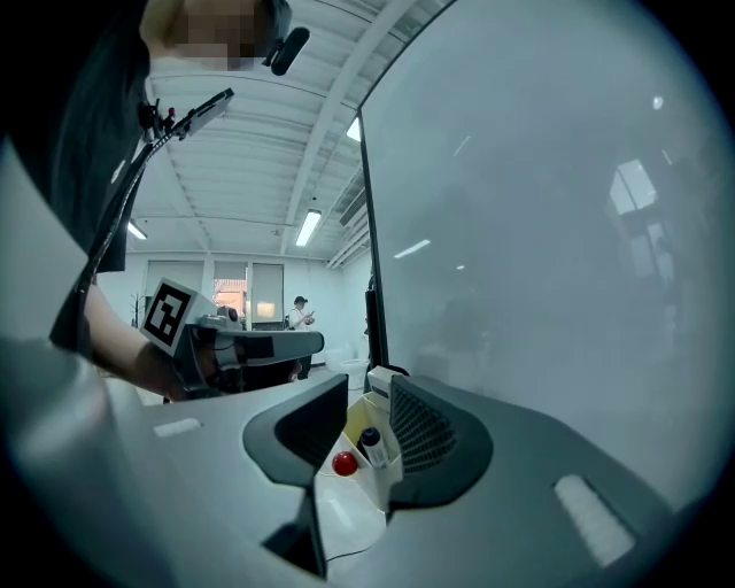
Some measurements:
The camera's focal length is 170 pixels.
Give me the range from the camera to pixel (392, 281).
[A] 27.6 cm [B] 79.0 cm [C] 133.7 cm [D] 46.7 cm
A
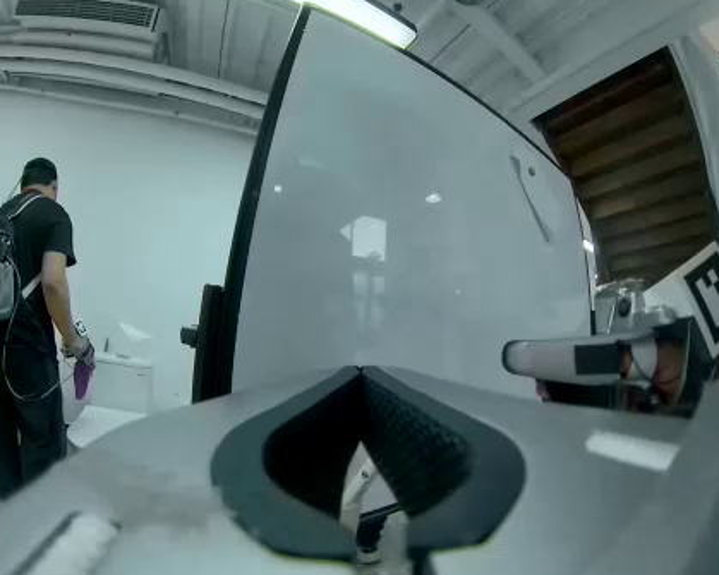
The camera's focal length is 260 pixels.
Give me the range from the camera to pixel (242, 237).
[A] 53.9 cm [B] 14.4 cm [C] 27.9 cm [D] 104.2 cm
C
